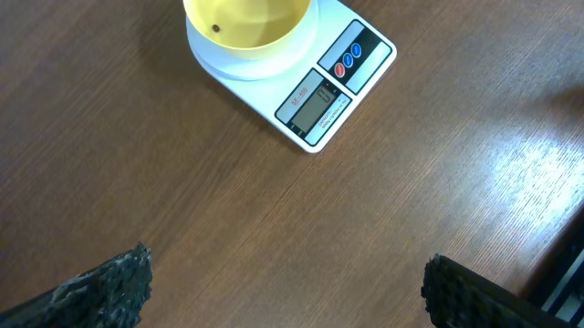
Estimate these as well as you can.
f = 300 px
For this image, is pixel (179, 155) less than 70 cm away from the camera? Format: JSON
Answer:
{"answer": true}
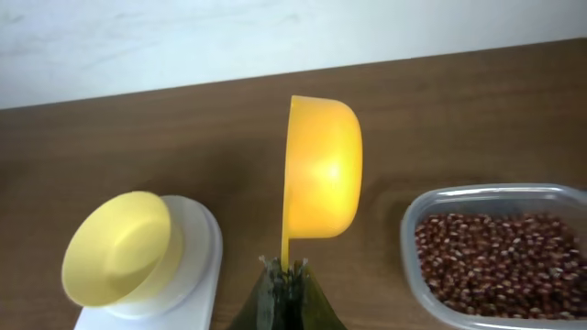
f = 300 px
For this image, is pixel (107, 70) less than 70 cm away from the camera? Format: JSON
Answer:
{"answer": true}
